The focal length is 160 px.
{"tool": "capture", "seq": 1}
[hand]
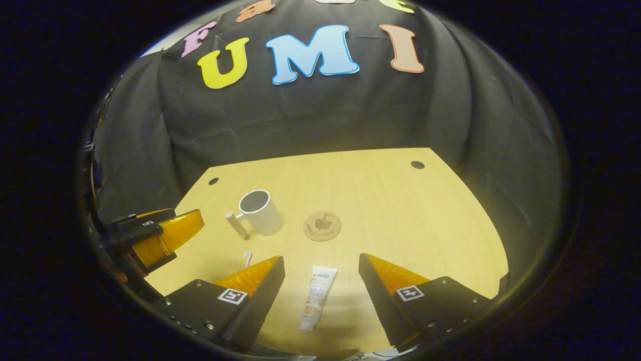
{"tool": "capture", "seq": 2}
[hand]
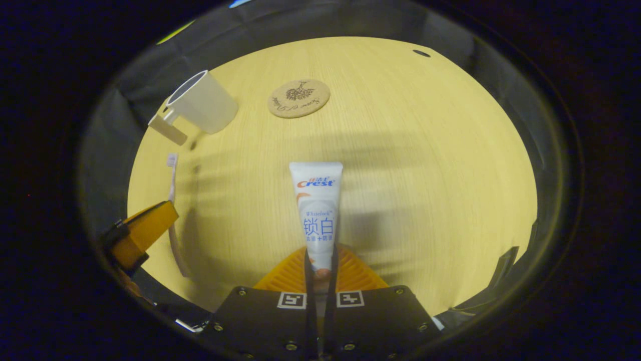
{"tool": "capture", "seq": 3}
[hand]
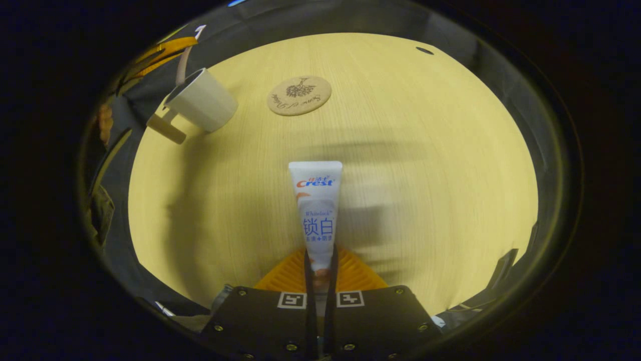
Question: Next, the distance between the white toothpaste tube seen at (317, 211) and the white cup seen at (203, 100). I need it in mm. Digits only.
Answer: 214

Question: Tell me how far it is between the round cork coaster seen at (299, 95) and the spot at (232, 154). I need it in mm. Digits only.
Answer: 129

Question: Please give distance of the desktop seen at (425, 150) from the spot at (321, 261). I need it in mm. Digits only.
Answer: 174

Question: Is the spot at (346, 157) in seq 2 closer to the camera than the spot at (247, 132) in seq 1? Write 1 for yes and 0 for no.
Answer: 1

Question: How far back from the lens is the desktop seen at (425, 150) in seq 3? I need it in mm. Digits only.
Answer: 156

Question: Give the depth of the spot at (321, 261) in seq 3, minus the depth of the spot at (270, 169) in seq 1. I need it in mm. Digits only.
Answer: -523

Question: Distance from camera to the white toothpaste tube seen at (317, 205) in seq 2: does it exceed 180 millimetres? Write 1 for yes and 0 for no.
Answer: 0

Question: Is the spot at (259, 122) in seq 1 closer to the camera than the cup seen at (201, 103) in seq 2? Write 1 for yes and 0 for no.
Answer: 0

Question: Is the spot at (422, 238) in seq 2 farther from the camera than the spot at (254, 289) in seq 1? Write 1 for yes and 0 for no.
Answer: 1

